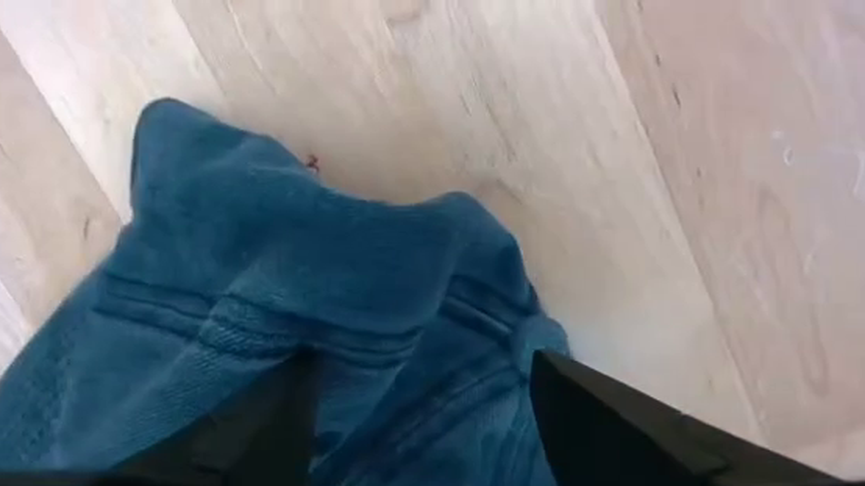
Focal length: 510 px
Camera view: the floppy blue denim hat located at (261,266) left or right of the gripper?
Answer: left
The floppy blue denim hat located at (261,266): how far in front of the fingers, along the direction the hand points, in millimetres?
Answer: 17
